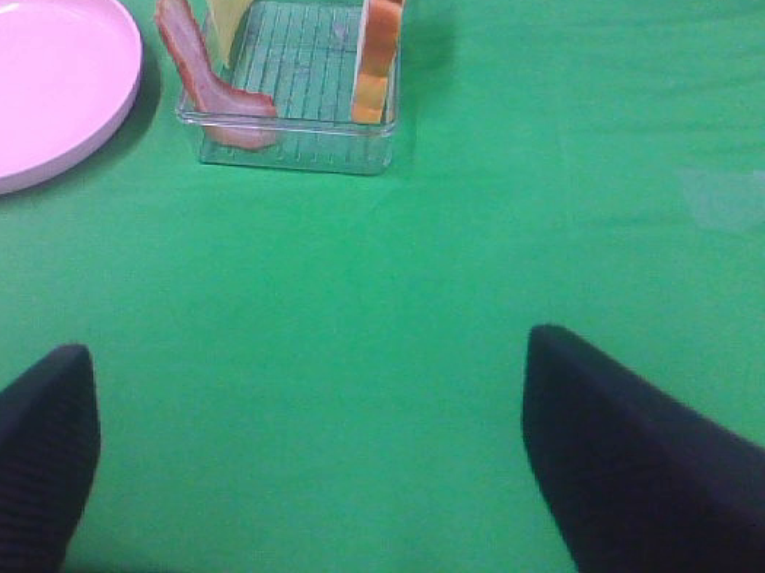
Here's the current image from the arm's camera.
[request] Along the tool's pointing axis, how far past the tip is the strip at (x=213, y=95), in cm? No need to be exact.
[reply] 35 centimeters
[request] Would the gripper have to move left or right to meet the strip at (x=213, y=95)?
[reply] Left
